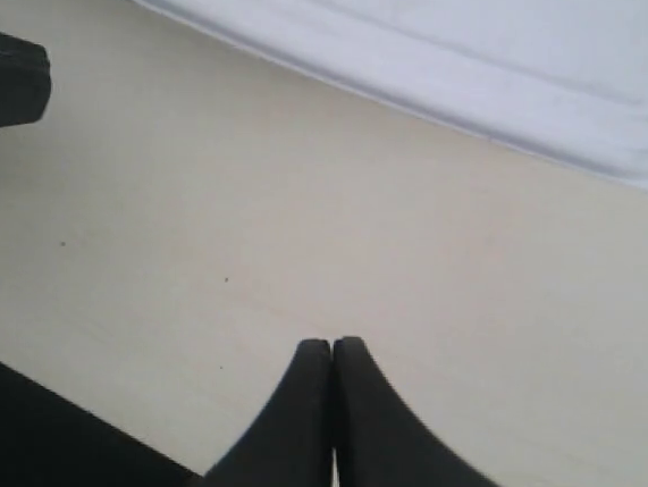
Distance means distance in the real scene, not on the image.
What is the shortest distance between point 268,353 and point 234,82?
105 millimetres

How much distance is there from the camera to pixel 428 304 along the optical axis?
0.20 meters

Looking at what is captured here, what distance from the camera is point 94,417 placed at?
241 mm

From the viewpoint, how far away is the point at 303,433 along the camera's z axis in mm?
82

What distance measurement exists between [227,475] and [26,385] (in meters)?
0.22

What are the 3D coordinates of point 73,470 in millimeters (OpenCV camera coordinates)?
(-108, 97, 246)

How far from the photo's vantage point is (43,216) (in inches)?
9.41

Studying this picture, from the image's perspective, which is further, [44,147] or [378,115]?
[44,147]

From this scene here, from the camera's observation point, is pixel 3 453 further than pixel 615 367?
Yes

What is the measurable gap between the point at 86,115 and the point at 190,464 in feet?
0.49

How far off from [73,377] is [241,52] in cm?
15.3

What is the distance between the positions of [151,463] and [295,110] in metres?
0.15

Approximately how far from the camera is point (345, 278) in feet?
0.68

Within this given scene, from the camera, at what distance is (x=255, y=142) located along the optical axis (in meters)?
0.21

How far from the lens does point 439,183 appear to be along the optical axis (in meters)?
0.19

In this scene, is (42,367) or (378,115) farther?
(42,367)

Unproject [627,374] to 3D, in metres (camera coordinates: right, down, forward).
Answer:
(0.098, 0.042, 0.184)

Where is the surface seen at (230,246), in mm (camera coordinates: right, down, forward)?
(-36, 1, 218)

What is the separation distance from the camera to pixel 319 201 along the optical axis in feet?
0.68

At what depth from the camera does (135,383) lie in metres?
0.23

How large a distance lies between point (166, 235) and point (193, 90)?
5.8 centimetres
